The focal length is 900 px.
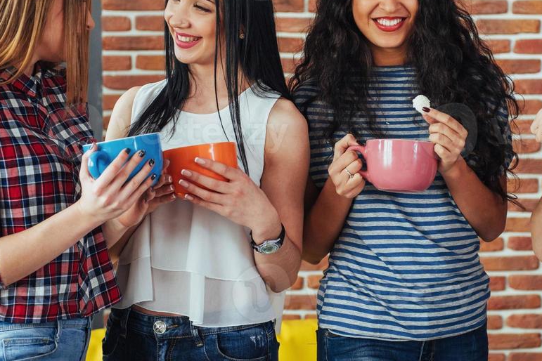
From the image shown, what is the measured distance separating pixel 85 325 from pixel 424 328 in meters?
0.50

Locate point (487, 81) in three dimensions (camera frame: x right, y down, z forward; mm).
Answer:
(370, -170, 1520)

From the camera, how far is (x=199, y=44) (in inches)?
53.4

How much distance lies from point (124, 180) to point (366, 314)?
444mm

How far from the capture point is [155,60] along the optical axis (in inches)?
112

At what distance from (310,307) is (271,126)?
1708mm

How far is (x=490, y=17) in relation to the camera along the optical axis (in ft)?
9.44

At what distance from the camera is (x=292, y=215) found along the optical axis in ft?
4.49

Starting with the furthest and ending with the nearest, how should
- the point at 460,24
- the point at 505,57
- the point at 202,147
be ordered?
the point at 505,57, the point at 460,24, the point at 202,147

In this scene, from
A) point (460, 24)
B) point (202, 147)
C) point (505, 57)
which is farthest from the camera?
point (505, 57)

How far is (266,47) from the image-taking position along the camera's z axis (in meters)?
1.40

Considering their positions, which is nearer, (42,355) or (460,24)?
(42,355)

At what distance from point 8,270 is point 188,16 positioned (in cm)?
45

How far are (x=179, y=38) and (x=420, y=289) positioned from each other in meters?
0.53

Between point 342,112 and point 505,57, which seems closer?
point 342,112

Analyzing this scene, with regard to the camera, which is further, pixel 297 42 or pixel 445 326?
pixel 297 42

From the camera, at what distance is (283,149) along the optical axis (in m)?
1.35

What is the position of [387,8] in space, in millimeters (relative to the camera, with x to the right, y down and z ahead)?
(184, -270, 1404)

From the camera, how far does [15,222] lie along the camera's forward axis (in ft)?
4.15

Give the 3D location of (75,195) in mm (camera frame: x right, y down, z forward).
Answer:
(-286, 22, 1338)

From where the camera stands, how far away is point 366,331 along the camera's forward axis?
1.36 m

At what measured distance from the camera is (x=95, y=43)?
114 inches

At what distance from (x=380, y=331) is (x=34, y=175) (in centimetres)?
56
